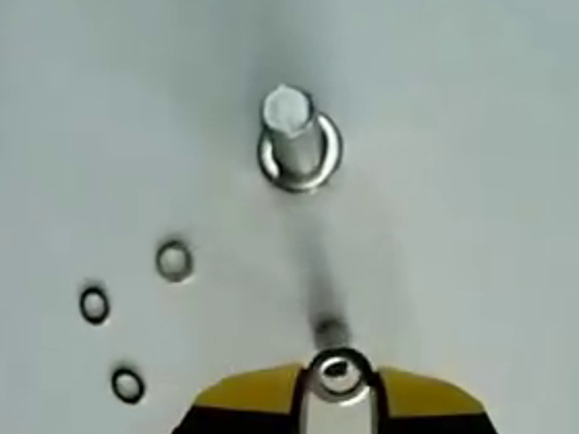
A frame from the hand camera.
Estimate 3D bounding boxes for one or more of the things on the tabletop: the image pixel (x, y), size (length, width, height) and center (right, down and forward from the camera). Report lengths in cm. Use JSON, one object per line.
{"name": "silver metal bolt", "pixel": [299, 146], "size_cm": [3.3, 2.5, 6.8], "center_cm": [0.3, -2.6, 16.3]}

